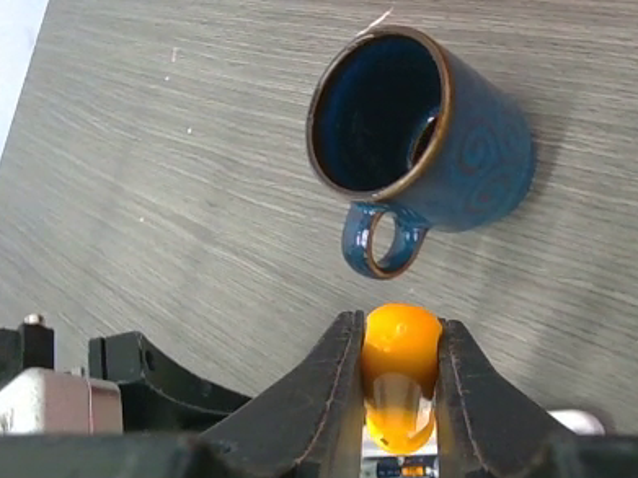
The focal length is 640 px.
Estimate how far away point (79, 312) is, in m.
0.474
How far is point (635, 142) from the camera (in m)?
0.246
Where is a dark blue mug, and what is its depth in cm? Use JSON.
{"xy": [385, 95], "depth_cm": 25.3}
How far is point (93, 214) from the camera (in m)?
0.483
